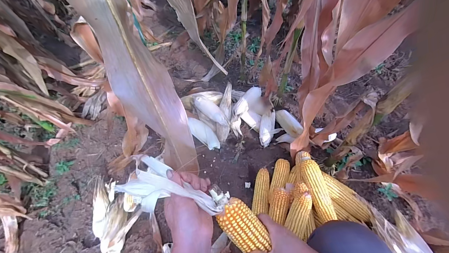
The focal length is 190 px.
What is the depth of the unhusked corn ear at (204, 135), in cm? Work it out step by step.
Opposite edges: (187, 119), (220, 147)
True size ≈ 20.9 cm
Size in pixels = √((220 - 187)² + (147 - 119)²) = 43 px
Distance from the camera = focal length × true size / size in pixels = 190 × 20.9 / 43 = 92.3 cm
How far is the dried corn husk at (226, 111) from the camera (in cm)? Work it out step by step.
Opposite edges: (227, 82), (222, 143)
True size ≈ 31.5 cm
Size in pixels = √((227 - 222)² + (143 - 82)²) = 61 px
Distance from the camera = focal length × true size / size in pixels = 190 × 31.5 / 61 = 98.1 cm
